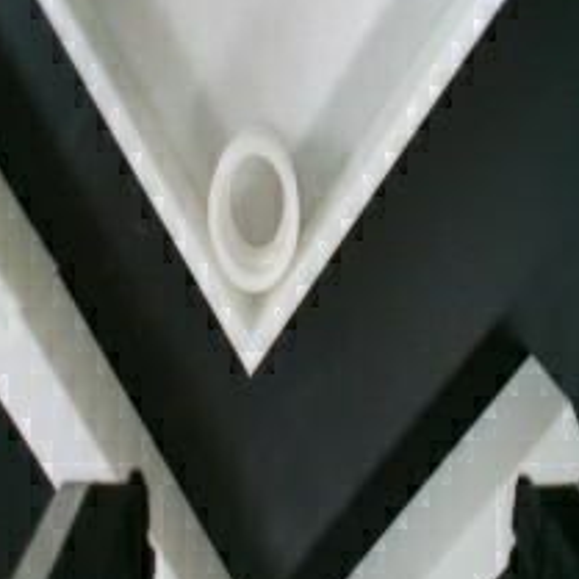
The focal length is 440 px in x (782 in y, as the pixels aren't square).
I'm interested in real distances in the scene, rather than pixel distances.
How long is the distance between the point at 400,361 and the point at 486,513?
0.049m

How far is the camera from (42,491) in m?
0.207

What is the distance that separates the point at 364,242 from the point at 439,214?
0.032m

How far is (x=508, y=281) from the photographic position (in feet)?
0.627

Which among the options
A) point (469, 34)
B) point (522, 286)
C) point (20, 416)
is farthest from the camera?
point (522, 286)

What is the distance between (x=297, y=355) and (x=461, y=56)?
9.6cm

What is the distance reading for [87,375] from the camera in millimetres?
173

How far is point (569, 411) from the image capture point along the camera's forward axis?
17.3 cm

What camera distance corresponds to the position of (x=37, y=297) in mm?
167

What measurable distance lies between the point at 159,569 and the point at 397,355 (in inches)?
4.41

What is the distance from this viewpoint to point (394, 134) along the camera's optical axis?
14.8cm

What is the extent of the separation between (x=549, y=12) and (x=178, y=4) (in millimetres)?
147

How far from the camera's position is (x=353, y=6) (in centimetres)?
17.0

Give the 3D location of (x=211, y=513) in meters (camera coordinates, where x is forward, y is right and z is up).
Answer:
(0.207, -0.036, -0.059)

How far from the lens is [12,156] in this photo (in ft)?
0.580

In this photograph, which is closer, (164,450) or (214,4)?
(214,4)

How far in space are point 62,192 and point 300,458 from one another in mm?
120

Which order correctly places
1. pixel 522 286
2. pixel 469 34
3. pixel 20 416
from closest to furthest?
pixel 469 34 < pixel 20 416 < pixel 522 286

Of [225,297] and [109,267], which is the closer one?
[225,297]

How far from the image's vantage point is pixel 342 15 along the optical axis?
0.170 meters

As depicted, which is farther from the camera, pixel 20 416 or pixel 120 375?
pixel 120 375

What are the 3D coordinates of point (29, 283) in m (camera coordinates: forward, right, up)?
(0.166, -0.097, 0.001)

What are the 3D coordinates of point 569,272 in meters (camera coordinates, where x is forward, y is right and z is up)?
(0.192, 0.124, 0.004)
